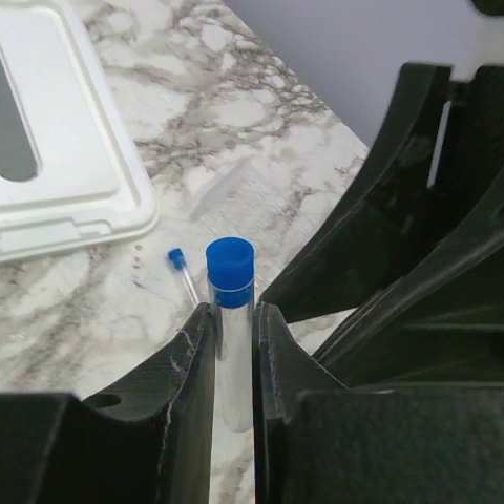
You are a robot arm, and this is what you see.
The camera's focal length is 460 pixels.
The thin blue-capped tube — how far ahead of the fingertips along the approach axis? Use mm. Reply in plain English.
In the pointing direction, the distance still to close between the jaws and the thin blue-capped tube is 172mm.

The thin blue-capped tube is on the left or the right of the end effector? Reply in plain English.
To center on the thin blue-capped tube, the arm must translate left.

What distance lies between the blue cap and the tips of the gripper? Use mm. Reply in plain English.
The straight-line distance between the gripper tips and the blue cap is 37mm.

